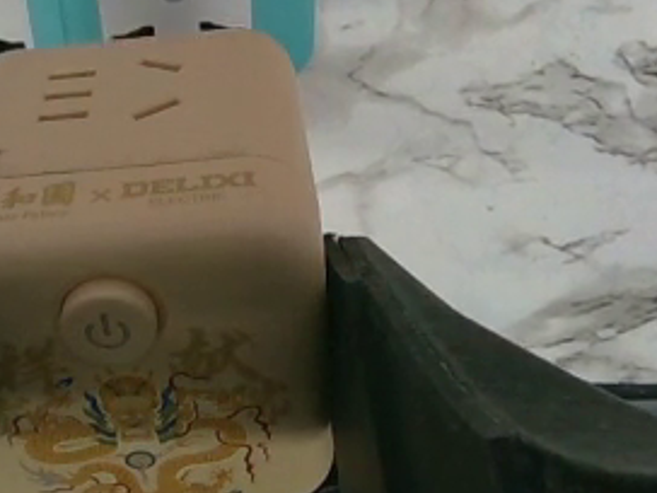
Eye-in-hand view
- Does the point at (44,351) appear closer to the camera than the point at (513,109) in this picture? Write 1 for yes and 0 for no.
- 1
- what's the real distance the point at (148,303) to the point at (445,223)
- 18.3 cm
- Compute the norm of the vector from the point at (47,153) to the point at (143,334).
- 2.9 cm
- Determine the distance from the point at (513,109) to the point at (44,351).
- 17.9 cm
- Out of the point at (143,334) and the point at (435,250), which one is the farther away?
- the point at (435,250)
